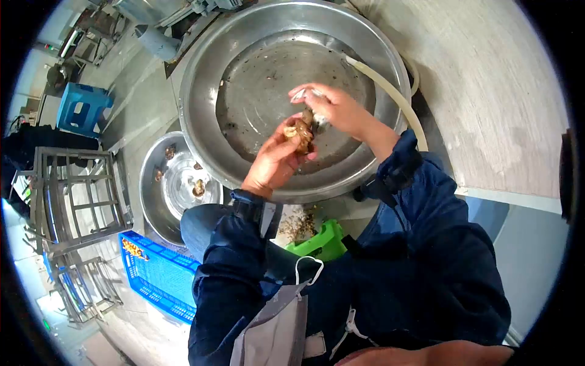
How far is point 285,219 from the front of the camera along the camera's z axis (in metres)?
0.838

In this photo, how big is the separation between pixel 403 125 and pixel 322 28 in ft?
1.660

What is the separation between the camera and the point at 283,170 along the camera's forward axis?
1.158 ft

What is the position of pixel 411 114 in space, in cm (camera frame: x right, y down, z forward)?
(35.2, -17.6, 42.8)

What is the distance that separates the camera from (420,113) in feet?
2.515

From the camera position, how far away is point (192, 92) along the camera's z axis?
0.549 meters

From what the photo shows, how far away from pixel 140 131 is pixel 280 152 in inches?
43.79

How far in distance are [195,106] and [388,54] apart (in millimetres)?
687

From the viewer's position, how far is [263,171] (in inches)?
13.04

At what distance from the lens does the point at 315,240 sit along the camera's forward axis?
28.19 inches

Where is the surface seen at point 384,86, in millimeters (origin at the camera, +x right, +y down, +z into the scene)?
(296, -276, 472)

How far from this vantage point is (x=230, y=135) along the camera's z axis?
2.154 ft

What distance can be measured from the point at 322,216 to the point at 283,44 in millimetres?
757

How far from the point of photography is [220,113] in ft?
2.155

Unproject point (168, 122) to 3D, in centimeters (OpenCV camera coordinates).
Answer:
(-68.3, -31.3, 89.3)

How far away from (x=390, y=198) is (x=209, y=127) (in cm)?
59.1

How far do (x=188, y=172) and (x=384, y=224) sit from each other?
86.4 centimetres

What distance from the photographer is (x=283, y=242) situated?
0.850m
